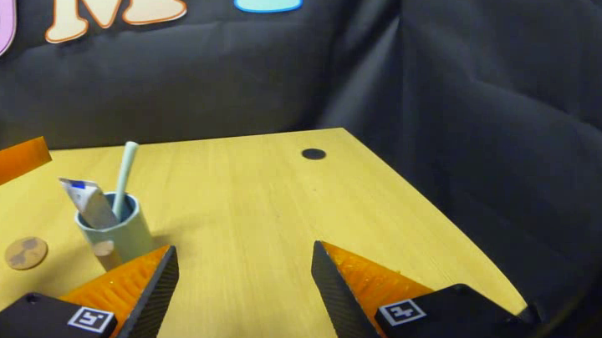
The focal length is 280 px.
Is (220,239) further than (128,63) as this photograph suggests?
No

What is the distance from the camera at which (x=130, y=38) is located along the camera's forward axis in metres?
0.46

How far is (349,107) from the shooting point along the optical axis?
2.420 ft

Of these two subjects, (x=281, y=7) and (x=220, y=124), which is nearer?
(x=281, y=7)

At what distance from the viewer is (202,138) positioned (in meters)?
0.66

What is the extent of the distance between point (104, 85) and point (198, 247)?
1.701 ft

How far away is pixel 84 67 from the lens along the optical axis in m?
0.45

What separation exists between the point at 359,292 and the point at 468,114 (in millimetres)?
648

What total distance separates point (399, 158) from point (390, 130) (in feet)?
0.36

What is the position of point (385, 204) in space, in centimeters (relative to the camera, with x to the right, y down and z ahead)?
(14.6, 7.0, 43.9)

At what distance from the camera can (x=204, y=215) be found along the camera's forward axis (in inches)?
15.64

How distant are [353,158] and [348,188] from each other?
12.1cm

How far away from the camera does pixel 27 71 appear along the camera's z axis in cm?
38.1

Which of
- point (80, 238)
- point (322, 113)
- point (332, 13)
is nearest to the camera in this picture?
point (80, 238)

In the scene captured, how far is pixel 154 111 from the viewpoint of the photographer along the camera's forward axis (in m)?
0.58

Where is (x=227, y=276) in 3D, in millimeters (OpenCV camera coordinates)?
(-81, 152, 295)

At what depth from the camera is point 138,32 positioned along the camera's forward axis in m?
0.46

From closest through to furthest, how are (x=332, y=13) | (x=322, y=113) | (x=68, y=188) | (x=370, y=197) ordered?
(x=68, y=188), (x=370, y=197), (x=332, y=13), (x=322, y=113)

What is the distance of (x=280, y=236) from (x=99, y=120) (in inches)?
22.58

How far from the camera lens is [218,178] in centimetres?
50.0

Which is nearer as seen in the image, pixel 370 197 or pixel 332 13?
pixel 370 197

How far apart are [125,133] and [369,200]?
24.03 inches

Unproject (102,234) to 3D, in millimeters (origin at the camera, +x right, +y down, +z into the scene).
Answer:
(-190, 82, 206)
